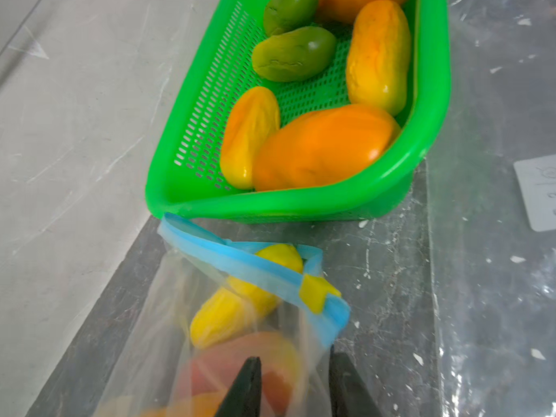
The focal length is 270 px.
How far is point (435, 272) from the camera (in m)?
0.190
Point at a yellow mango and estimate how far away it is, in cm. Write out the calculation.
Position in the image: (253, 118)
Edge pixels: (227, 181), (268, 89)
Apparent span = √((268 - 227)² + (181 - 89)²) = 101 px
Actual span ≈ 11.2 cm
Depth = focal length · actual span / apparent span = 270 · 11.2 / 101 = 29.9 cm
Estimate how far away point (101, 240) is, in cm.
43.9
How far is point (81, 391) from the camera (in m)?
0.356
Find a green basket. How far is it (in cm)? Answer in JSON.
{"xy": [189, 189], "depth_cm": 28.8}
